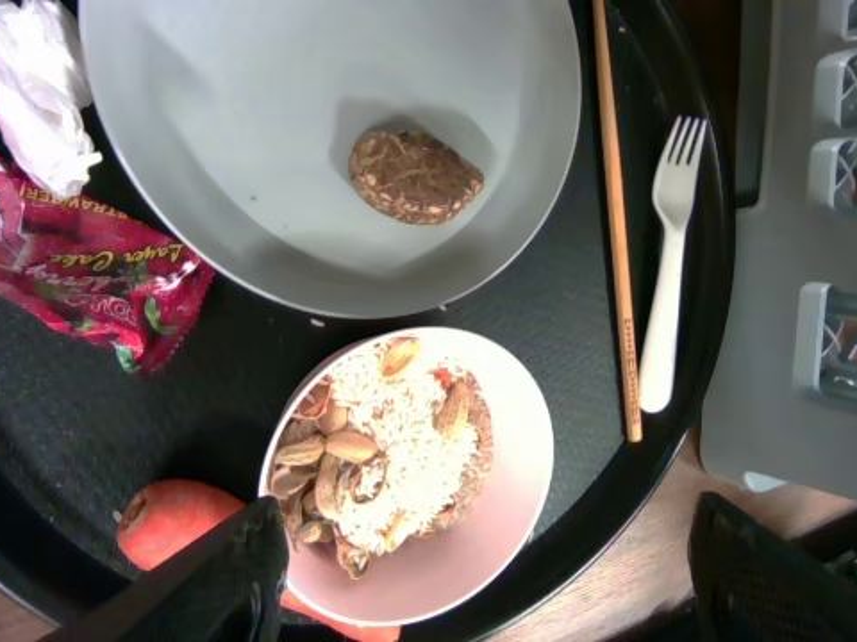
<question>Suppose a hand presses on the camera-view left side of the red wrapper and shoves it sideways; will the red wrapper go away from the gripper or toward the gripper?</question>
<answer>Toward the gripper.</answer>
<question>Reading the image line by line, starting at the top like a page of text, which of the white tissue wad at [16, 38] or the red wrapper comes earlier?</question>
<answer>The white tissue wad.</answer>
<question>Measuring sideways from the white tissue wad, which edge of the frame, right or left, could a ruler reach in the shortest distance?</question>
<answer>Left.</answer>
